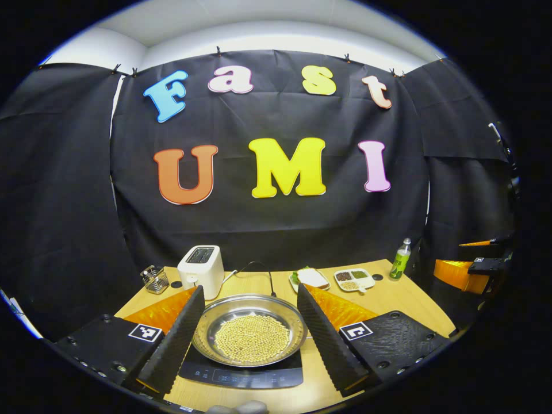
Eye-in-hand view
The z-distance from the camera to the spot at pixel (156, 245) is 78.7 centimeters.
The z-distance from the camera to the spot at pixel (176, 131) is 74.3 centimeters.
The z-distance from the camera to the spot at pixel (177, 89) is 69.9 centimeters.
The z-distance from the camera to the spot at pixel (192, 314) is 9.9 centimeters.
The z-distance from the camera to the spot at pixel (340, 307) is 10.3 centimeters.
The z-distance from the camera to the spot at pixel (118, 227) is 67.8 centimeters.
